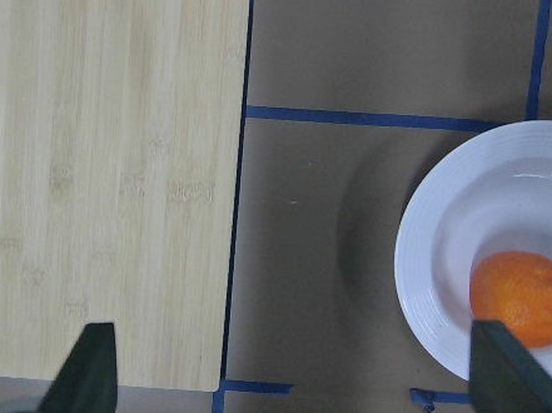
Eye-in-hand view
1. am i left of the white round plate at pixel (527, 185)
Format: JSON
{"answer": true}
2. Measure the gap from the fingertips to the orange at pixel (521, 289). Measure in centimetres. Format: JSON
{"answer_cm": 33.8}
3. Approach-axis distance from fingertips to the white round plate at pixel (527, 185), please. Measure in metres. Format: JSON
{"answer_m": 0.320}
